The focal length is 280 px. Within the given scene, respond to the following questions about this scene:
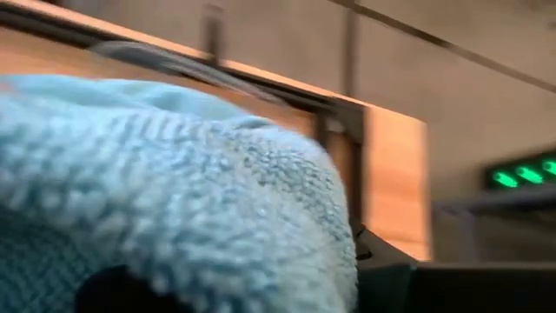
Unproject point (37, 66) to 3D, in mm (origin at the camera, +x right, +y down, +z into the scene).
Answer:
(-255, -95, 291)

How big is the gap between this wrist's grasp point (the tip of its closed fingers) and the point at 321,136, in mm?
270

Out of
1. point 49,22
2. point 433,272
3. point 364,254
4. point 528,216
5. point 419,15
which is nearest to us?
point 433,272

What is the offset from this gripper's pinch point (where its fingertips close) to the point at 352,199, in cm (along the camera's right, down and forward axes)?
(7.9, 3.4, 25.1)

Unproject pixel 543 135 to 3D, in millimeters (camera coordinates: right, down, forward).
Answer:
(2011, -176, 2152)

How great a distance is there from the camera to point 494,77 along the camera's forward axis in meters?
2.161

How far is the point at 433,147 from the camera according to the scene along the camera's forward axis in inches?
67.27

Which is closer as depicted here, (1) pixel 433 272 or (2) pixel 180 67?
(1) pixel 433 272

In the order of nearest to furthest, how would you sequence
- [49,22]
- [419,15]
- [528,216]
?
[49,22] < [528,216] < [419,15]

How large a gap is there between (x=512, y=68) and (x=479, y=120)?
776 mm

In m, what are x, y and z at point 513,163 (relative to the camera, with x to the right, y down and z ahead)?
(1.244, 0.027, 1.500)

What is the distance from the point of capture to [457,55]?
2082mm

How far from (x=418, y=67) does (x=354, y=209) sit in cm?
185.9

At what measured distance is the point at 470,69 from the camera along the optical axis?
2088 millimetres

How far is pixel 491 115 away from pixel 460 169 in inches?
24.33

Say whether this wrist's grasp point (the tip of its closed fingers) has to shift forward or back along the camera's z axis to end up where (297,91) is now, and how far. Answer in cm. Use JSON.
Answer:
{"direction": "forward", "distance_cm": 26.5}

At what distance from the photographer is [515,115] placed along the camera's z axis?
2.111 meters

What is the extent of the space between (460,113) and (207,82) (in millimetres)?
2038

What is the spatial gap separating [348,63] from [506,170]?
1.058m

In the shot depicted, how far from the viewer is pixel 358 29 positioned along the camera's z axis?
178.3cm

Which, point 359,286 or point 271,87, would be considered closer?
point 359,286

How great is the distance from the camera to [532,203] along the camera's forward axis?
106.2 cm

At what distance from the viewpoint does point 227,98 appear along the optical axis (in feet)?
1.140

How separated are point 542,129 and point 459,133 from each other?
940 millimetres

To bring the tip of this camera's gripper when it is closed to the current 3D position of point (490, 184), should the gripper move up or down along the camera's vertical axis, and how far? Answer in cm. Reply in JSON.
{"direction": "down", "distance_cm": 13.8}

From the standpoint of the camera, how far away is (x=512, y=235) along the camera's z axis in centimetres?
127.7

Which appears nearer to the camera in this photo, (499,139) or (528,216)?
(528,216)
